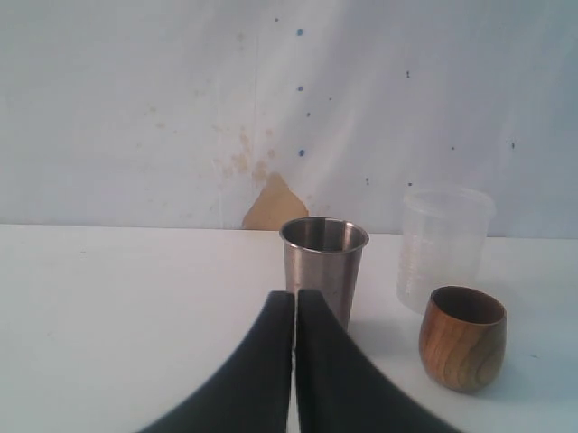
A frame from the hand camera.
- the wooden cup separation from fingertips: 0.313 meters
